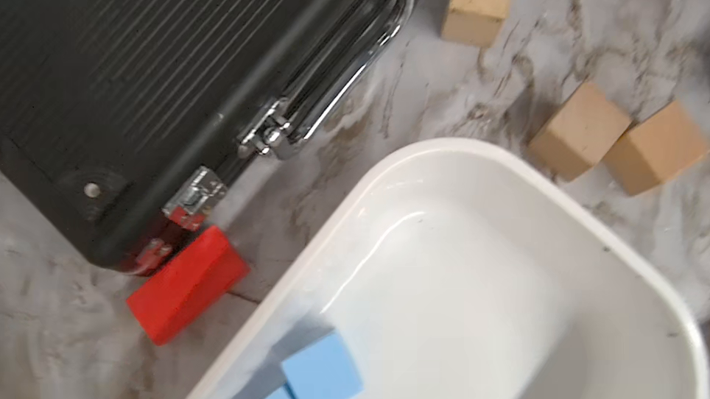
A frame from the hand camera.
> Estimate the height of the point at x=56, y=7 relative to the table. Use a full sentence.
The point at x=56, y=7 is 6.1 centimetres above the table.
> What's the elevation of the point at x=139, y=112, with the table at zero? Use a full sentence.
Measured up from the table, the point at x=139, y=112 is at 6.1 centimetres.
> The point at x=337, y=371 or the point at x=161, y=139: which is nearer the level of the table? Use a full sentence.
The one that's lower is the point at x=337, y=371.
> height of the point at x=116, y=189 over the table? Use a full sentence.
Measured up from the table, the point at x=116, y=189 is at 6.4 centimetres.
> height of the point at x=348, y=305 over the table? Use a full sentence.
Relative to the table, the height of the point at x=348, y=305 is 0.0 centimetres.
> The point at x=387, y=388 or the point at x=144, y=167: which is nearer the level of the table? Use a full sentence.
The one that's lower is the point at x=387, y=388.
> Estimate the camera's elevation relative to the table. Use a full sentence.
The lens's height over the table is 26.8 centimetres.
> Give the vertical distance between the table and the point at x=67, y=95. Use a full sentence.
Relative to the table, the height of the point at x=67, y=95 is 6.1 centimetres.
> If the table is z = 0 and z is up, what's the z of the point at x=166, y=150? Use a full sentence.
Relative to the table, the height of the point at x=166, y=150 is 6.2 centimetres.
